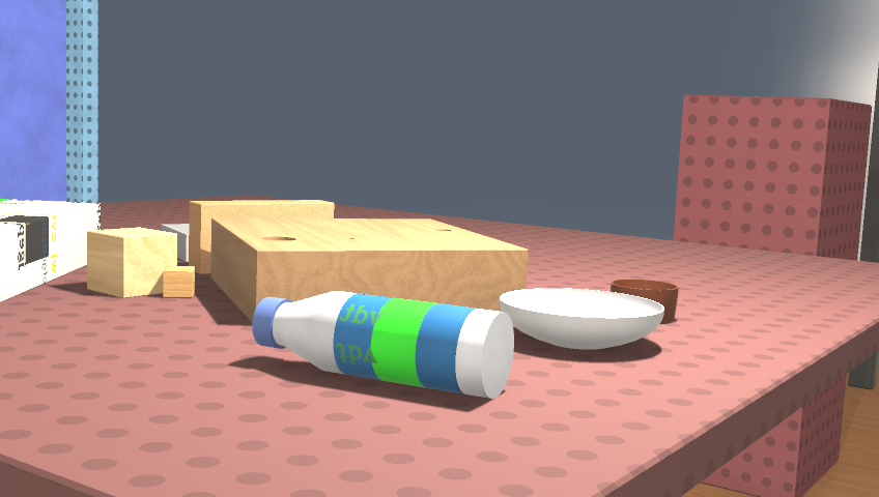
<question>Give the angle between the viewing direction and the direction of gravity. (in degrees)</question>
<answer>83°</answer>
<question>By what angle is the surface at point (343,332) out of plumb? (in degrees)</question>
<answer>13°</answer>
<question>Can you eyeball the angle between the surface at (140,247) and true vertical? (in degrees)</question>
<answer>0°</answer>
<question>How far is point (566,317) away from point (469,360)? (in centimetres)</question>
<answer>13.4 cm</answer>
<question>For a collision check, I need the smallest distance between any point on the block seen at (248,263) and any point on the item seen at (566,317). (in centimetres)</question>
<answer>3.0 cm</answer>
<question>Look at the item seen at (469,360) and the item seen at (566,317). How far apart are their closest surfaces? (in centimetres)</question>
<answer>8.6 cm</answer>
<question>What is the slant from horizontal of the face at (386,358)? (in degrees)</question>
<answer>77°</answer>
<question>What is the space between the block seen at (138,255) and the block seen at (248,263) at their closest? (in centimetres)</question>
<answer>3.8 cm</answer>
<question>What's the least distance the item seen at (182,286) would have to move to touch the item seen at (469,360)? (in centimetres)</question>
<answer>20.2 cm</answer>
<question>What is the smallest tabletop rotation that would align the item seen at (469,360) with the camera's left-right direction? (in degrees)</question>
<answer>25°</answer>
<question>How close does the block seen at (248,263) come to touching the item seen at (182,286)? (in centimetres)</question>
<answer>2.5 cm</answer>
